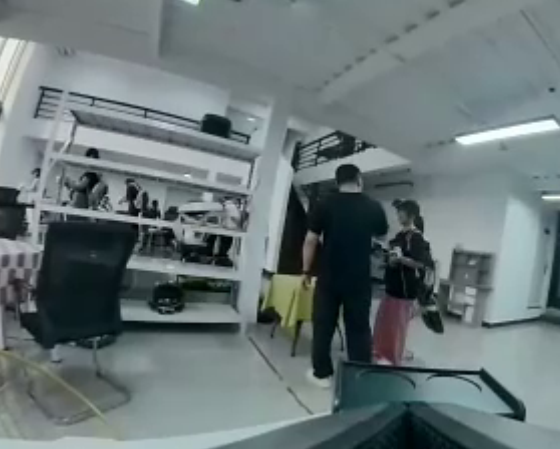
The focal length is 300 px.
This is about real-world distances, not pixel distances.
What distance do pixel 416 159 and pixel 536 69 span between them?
9.433 ft

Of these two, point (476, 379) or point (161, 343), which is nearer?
point (476, 379)

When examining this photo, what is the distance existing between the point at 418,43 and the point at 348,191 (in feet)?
4.75

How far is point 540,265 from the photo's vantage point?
4.60 meters

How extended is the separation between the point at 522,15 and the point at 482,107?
5.257ft

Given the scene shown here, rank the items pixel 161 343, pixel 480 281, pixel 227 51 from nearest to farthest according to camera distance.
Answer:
1. pixel 161 343
2. pixel 227 51
3. pixel 480 281

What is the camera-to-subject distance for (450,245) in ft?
17.35

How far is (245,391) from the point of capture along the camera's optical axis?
2.04 metres

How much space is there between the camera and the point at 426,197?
6.02 meters

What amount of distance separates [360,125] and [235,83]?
73.05 inches

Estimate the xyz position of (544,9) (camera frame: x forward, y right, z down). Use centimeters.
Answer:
(142.4, 168.7, -170.4)

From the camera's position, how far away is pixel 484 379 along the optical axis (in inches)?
13.80

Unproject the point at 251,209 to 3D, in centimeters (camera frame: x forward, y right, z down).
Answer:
(377.2, -32.7, -17.5)

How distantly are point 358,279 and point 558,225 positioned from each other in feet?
18.16

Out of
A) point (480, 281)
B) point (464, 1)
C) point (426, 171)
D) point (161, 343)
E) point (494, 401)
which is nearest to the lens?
point (494, 401)

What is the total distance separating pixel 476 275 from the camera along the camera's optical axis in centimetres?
462.0

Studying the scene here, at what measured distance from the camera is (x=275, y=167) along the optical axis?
3.91m

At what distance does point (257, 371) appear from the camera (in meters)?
2.38

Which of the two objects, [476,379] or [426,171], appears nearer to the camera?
[476,379]

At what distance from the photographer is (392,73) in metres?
3.06

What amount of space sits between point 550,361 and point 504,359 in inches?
27.15

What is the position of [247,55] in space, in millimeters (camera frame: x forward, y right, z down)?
(3516, -467, -1920)
